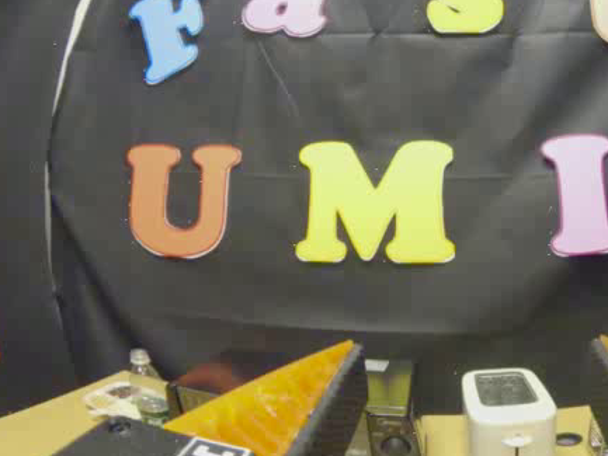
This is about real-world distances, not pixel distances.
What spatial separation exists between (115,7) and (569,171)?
50.28 inches

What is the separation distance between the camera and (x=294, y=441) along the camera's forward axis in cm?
9.9

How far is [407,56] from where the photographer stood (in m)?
0.957

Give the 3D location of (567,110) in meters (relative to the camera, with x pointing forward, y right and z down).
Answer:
(0.840, 0.574, -0.294)

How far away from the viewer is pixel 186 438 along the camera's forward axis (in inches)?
3.53

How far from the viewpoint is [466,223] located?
901 millimetres

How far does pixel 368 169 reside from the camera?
38.64 inches

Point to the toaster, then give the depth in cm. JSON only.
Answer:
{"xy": [509, 425], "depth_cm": 48.6}

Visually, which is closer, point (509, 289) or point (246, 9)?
point (509, 289)

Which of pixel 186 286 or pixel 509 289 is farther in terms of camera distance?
pixel 186 286

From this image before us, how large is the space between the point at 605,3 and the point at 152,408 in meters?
1.367

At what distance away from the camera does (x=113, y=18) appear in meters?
1.057

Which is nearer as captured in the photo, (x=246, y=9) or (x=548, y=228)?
(x=548, y=228)

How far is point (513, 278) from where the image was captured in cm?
85.8

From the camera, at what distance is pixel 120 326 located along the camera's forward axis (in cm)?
110.1

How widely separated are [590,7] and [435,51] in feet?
1.410

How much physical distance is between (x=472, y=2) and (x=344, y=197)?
0.623 metres

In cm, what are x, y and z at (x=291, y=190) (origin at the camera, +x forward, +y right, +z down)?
(102.4, -3.0, -9.5)
